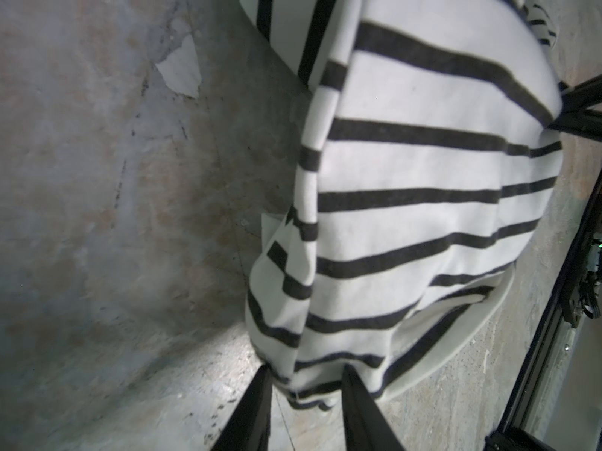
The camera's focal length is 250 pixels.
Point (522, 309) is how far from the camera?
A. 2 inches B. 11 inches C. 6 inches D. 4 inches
B
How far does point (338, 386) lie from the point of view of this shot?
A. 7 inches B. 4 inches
B
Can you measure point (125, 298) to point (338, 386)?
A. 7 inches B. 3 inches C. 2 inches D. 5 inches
B
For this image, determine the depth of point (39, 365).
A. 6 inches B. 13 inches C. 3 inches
C
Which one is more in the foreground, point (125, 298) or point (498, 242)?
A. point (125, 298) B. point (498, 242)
A
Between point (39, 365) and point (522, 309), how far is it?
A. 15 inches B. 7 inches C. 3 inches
A
